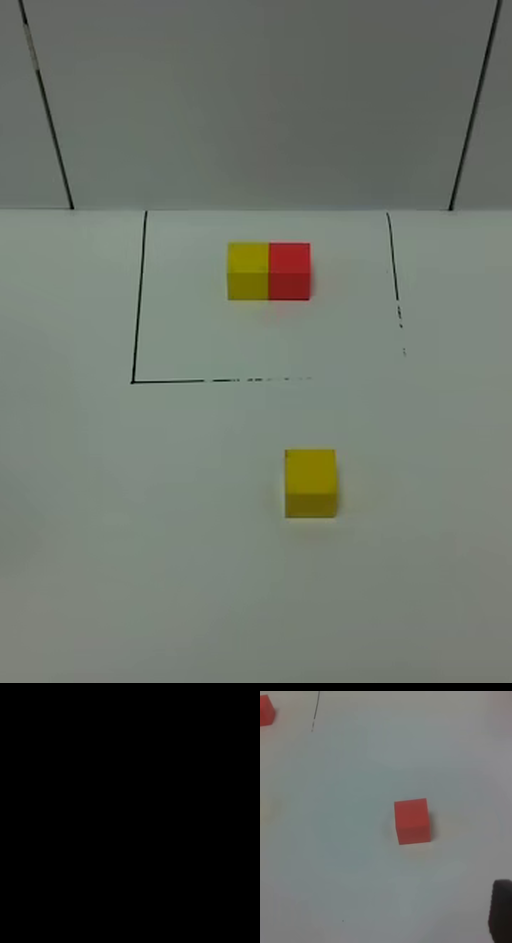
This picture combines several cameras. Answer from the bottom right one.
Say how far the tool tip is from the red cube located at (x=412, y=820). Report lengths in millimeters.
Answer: 228
